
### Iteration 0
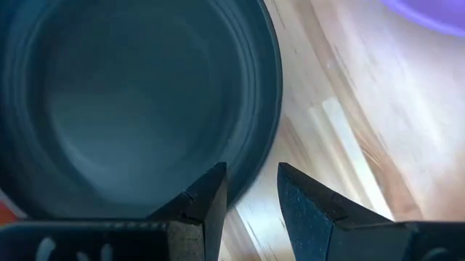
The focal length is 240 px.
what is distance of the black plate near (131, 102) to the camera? Somewhere near 15.9 cm.

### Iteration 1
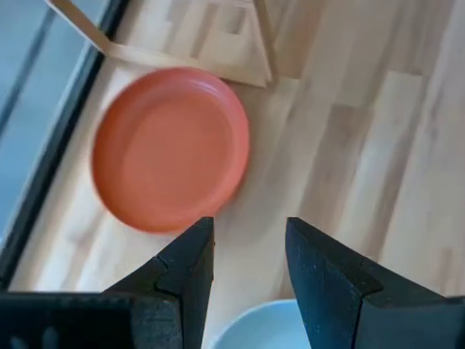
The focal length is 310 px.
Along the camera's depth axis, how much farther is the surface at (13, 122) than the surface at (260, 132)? 124.8 cm farther.
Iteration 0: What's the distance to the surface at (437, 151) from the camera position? 14.1 cm, roughly.

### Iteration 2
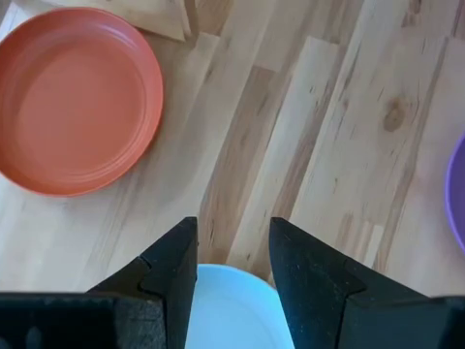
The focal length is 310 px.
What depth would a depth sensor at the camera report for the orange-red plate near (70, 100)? 32.6 cm.
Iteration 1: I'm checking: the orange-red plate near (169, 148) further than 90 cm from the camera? nope
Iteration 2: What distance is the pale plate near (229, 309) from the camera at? 30.3 cm.
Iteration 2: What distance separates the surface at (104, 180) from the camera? Around 29.9 cm.
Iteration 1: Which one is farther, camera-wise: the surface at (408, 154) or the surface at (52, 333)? The surface at (408, 154) sits farther back.
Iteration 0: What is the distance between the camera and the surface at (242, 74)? Depth: 15.0 cm.
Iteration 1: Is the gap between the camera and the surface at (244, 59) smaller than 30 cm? nope
